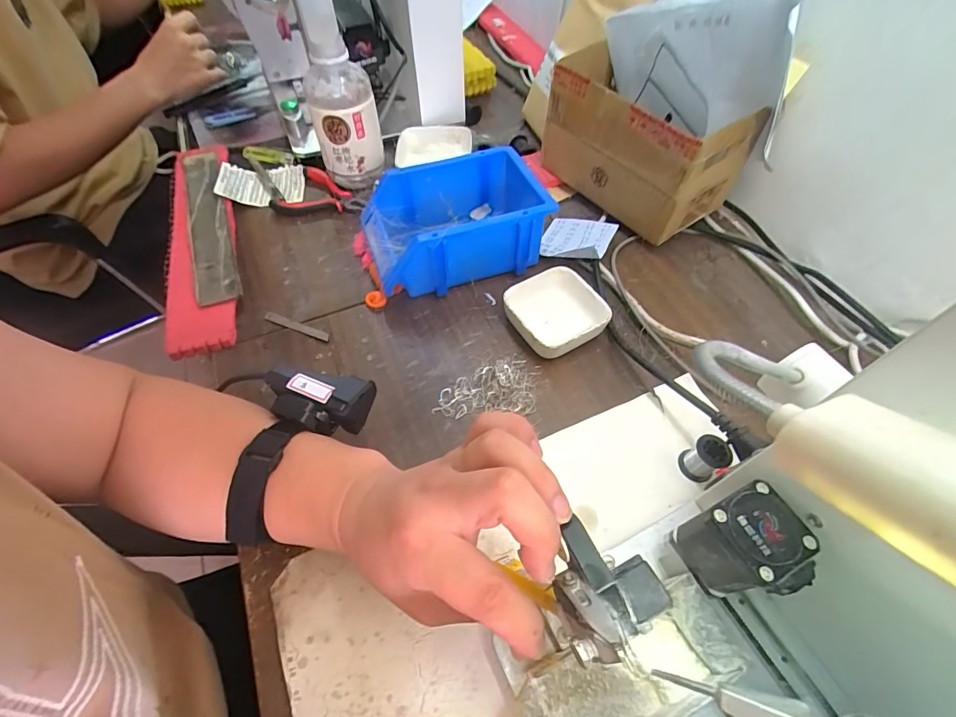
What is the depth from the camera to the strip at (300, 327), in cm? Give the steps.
Edge pixels: (264, 315), (329, 339)
True size across the view ≈ 6.9 cm
Size in pixels = √((329 - 264)² + (339 - 315)²) = 69 px
Focal length ≈ 440 px
Depth = focal length · true size / size in pixels = 440 · 6.9 / 69 = 44.0 cm
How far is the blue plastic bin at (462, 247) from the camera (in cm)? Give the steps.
Edge pixels: (367, 245), (556, 204)
True size across the view ≈ 20.7 cm
Size in pixels = √((556 - 367)² + (245 - 204)²) = 193 px
Depth = focal length · true size / size in pixels = 440 · 20.7 / 193 = 47.2 cm
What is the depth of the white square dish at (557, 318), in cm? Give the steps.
Edge pixels: (518, 333), (592, 288)
True size across the view ≈ 8.5 cm
Size in pixels = √((592 - 518)² + (333 - 288)²) = 87 px
Depth = focal length · true size / size in pixels = 440 · 8.5 / 87 = 43.0 cm
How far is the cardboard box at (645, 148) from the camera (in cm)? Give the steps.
Edge pixels: (552, 77), (750, 155)
True size across the view ≈ 24.3 cm
Size in pixels = √((750 - 552)² + (155 - 77)²) = 213 px
Depth = focal length · true size / size in pixels = 440 · 24.3 / 213 = 50.2 cm
